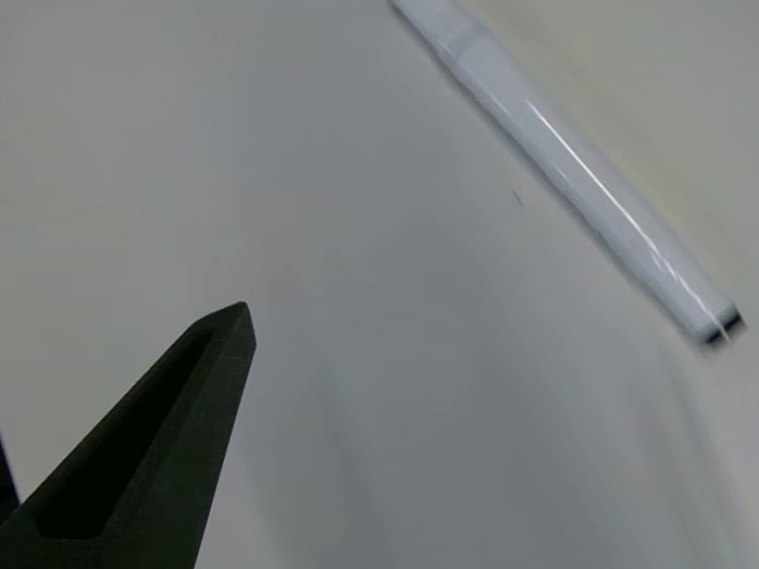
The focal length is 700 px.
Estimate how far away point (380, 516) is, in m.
0.23
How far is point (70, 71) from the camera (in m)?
0.26
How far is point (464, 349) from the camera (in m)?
0.23
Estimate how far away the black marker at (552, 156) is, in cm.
22.5
